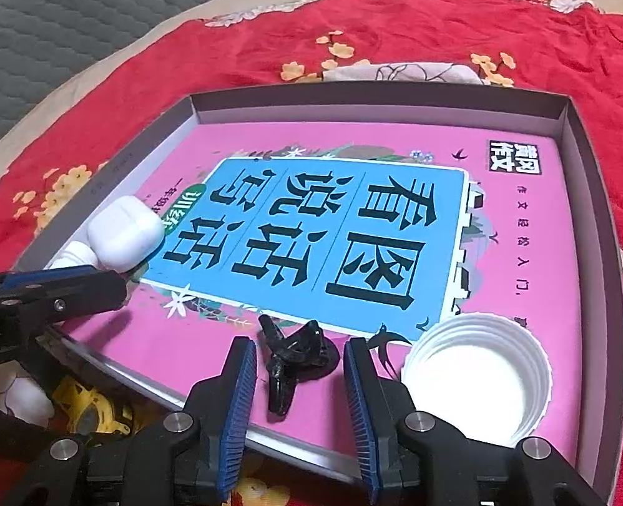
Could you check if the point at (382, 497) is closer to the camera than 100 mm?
Yep
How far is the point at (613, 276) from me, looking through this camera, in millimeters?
The point at (613, 276) sits about 109 mm away.
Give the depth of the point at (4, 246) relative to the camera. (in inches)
10.8 in, roughly.
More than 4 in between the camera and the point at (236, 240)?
Yep
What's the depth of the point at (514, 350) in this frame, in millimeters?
117 mm or so.
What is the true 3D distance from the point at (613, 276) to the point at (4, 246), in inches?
approx 16.9 in
